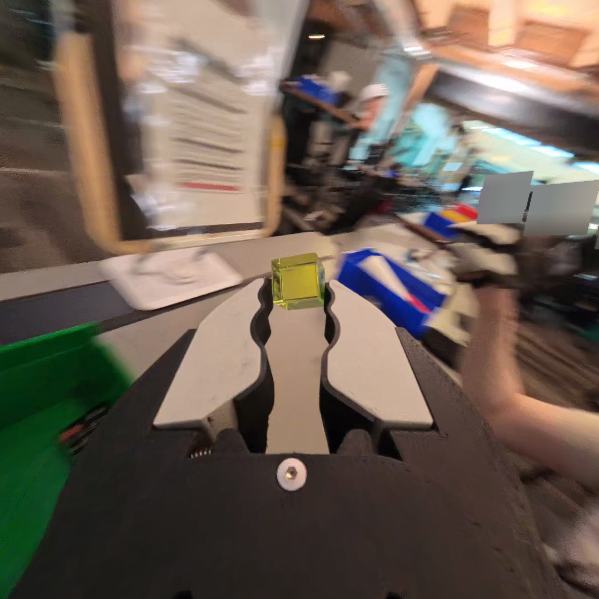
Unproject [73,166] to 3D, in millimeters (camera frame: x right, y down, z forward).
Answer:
(-2013, -1186, 2236)

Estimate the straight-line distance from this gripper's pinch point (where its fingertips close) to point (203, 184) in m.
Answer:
0.348

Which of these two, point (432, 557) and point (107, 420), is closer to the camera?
point (432, 557)

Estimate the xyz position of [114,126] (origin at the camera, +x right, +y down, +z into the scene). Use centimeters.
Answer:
(-21.6, -20.2, 29.3)

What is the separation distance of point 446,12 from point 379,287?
6.770 meters

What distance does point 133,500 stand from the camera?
45mm

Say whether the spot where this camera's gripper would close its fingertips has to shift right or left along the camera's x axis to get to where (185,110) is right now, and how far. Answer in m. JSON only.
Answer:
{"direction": "left", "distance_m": 0.156}

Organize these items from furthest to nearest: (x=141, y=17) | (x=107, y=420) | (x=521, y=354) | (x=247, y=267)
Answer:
(x=521, y=354)
(x=247, y=267)
(x=141, y=17)
(x=107, y=420)

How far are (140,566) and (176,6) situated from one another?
0.480m

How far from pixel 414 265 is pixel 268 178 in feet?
3.443

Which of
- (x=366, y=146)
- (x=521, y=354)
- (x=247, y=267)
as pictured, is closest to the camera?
(x=247, y=267)

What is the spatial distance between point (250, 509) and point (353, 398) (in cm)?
3.5

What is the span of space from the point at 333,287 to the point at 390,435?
6.9 centimetres

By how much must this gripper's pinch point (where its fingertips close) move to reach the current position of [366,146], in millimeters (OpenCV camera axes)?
(1272, -2903, 4628)

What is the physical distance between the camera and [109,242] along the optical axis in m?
0.325

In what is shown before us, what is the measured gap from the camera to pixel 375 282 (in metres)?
0.668

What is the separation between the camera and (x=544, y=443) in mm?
407

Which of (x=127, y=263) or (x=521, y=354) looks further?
(x=521, y=354)

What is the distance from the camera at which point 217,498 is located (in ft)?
0.151

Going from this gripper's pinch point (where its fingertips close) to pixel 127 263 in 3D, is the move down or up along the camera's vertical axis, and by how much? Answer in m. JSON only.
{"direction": "up", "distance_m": 0.063}

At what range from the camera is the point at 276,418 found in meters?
0.378

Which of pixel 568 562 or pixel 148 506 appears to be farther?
pixel 568 562

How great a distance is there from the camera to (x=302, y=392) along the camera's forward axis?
42.9cm

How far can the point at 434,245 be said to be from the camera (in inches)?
74.10

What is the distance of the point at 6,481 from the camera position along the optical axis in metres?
0.231

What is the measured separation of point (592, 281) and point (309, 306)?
16.471 ft

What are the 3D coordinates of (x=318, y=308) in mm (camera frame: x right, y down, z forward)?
(48, 23, 644)
